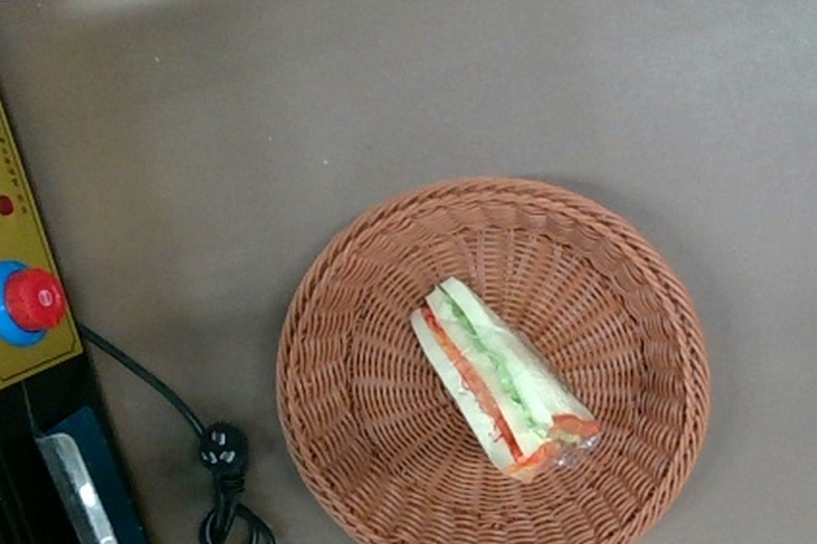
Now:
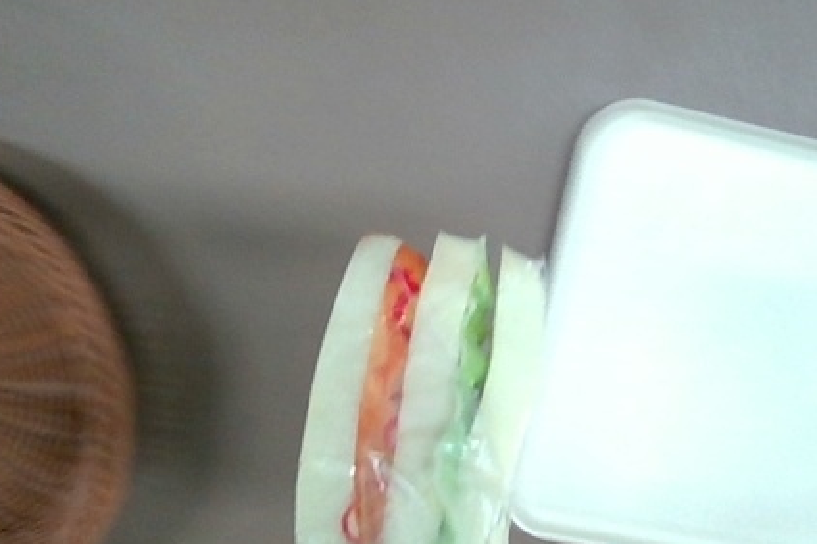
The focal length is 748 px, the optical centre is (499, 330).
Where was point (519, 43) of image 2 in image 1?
out of view
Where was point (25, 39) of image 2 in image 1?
[547, 93]
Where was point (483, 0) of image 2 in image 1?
out of view
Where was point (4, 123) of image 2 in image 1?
[541, 162]
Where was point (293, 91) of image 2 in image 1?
[757, 64]
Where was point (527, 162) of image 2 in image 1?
out of view
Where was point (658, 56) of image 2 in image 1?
out of view
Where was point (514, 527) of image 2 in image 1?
out of view
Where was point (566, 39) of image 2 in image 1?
out of view
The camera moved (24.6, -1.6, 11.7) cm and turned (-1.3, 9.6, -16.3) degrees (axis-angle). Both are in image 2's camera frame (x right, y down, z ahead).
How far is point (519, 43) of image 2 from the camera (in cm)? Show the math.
Match in image 1: out of view, so can't triangulate
Depth ≈ 40.2 cm
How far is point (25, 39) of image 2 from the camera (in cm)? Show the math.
Match in image 1: (547, 93)
Lens distortion: small
Without the rotation = (547, 93) rotated by (1.3, -9.6, 16.3) degrees = (490, 81)
Parallax in x = 490 - 25 = 465 px
Pixels from centre = 490 - 499 = -9 px
Depth = (focal length · move right - pixels from centre · move ahead) / parallax = (748 · 24.6 - (-9) · 11.7) / 465 = (18400.8 - (-105.3)) / 465 = 18506.1 / 465 = 39.8 cm
